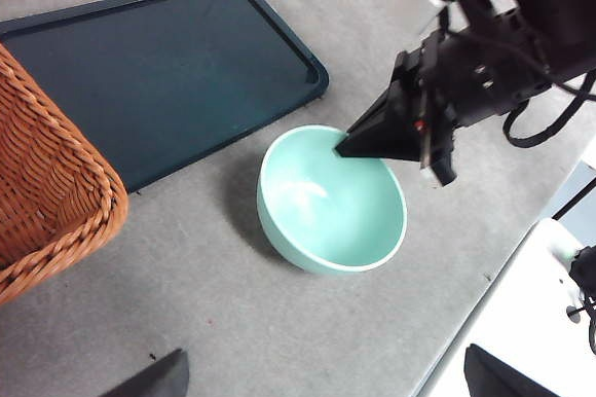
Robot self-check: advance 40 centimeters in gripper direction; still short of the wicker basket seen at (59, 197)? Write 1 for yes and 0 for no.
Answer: 0
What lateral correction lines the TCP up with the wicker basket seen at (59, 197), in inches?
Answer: Left: 6.6 inches.
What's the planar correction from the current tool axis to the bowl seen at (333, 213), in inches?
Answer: Right: 0.1 inches, down: 1.8 inches.
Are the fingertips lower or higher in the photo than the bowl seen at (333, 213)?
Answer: Lower.
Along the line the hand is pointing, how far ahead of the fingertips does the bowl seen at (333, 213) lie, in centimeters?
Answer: Around 29.3 centimeters.
